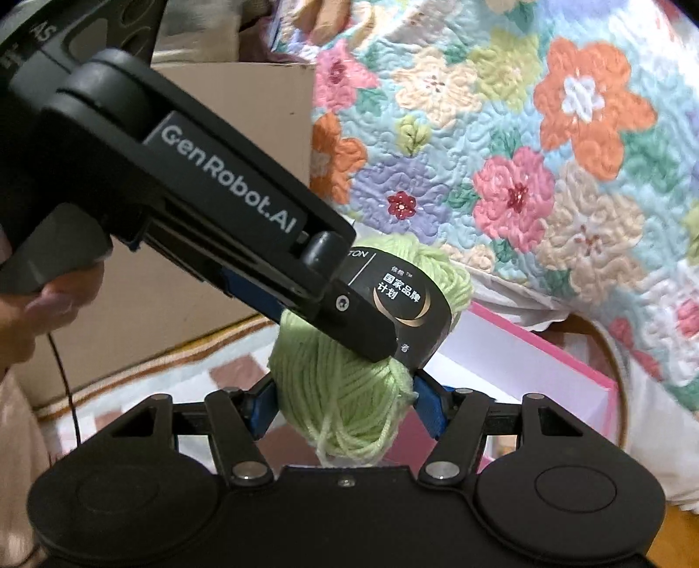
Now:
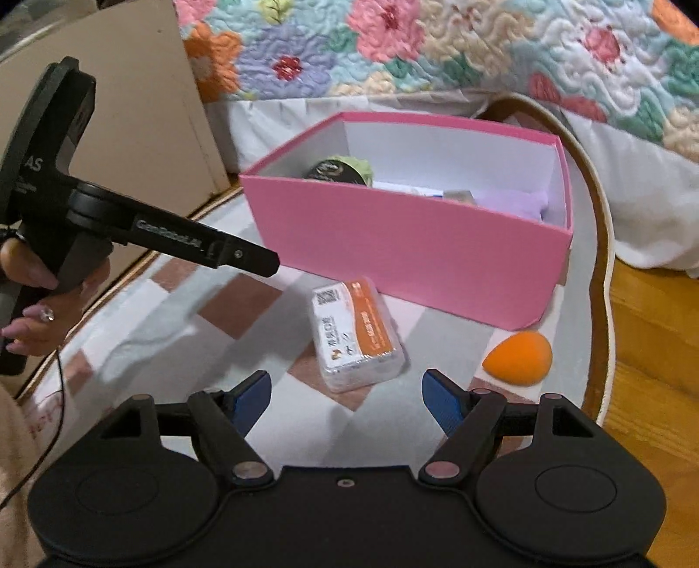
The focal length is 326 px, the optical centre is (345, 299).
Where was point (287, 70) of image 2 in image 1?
[400, 207]
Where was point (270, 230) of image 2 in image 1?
hidden
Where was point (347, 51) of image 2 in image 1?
[463, 212]
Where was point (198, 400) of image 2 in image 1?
on the gripper
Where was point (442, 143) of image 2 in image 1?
[516, 353]
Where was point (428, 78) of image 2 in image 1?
[527, 274]
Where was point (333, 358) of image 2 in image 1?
hidden
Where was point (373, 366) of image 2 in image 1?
hidden
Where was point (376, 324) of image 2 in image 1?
hidden
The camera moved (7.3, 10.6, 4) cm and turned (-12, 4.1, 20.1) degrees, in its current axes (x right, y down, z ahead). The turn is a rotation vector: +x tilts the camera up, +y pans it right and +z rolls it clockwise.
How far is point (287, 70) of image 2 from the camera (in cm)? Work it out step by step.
Same point in image 1: (400, 207)
Lens distortion: too large to triangulate
Depth ≈ 42.0 cm
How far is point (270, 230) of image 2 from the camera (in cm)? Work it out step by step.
Same point in image 1: hidden, so can't triangulate
Depth ≈ 31.3 cm
